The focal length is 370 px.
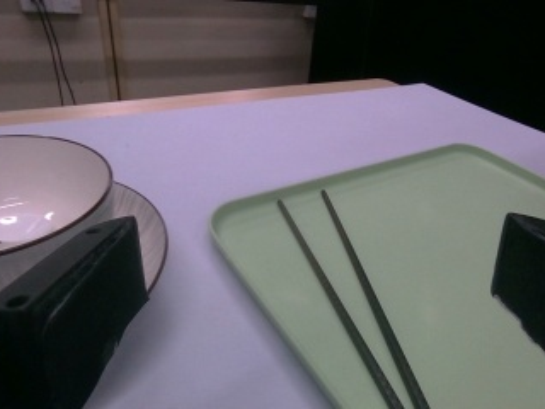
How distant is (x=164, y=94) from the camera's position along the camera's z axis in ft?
5.389

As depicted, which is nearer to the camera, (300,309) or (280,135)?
(300,309)

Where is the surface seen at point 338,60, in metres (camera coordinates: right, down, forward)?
(0.242, -0.530, 1.353)

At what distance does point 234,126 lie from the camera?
17.96 inches

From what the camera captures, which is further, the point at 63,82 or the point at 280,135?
the point at 63,82

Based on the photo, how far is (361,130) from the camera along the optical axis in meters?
0.494

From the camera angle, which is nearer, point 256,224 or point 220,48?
point 256,224

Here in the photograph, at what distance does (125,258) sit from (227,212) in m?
0.222

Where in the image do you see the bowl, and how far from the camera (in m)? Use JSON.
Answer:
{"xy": [5, 193], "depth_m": 0.229}

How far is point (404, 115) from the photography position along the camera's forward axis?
22.19 inches

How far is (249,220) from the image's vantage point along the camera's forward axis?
304 millimetres

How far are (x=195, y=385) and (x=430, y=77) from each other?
1090 millimetres

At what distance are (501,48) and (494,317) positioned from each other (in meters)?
0.863

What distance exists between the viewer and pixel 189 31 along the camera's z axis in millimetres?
1567

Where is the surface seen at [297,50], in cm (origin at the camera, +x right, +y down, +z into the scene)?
(12.8, -79.5, 190.0)

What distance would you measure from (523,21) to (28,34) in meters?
1.470

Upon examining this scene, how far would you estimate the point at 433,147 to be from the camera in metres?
0.475

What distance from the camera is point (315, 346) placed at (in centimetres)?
21.4

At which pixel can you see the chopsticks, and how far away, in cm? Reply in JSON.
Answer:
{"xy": [363, 278], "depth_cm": 26.3}
